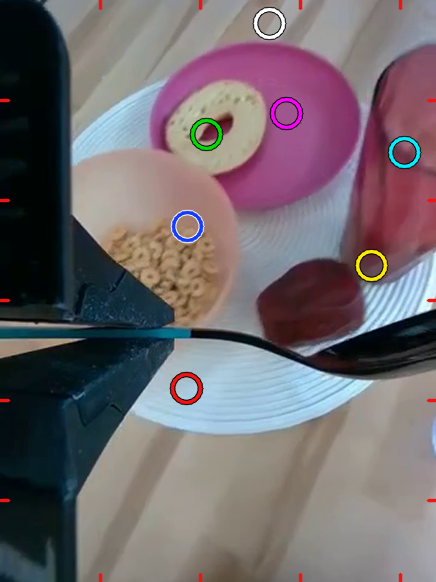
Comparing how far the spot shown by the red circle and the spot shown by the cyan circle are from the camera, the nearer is the spot shown by the cyan circle.
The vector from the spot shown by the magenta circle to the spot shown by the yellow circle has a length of 19.6 cm.
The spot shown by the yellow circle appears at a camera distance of 30.4 cm.
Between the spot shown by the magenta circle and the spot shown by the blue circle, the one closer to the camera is the spot shown by the blue circle.
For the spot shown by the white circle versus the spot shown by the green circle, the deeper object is the spot shown by the white circle.
